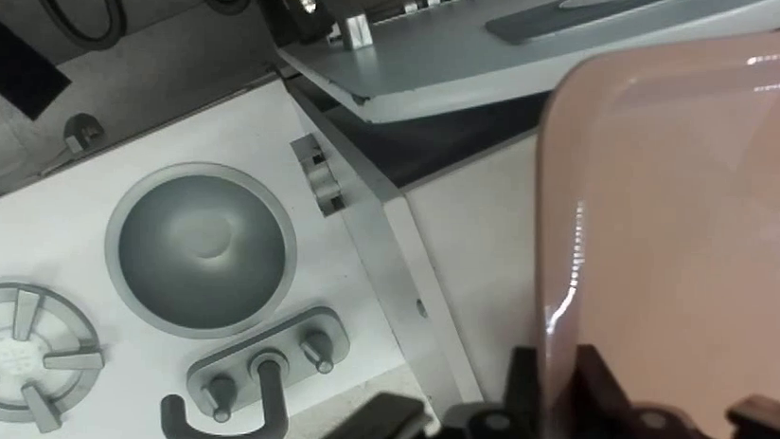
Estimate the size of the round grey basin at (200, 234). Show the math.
Actual span ≈ 15.8 cm
Opposite edges: (106, 250), (294, 250)
Apparent span = 294 − 106 = 188 px
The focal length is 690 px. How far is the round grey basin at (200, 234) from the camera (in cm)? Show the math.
Depth = focal length × actual span / apparent span = 690 × 15.8 / 188 = 58.0 cm
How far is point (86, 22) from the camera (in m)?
0.315
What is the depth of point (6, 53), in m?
0.310
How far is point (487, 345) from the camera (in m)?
0.280
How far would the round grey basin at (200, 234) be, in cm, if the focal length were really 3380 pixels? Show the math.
Depth = focal length × actual span / apparent span = 3380 × 15.8 / 188 = 284.1 cm
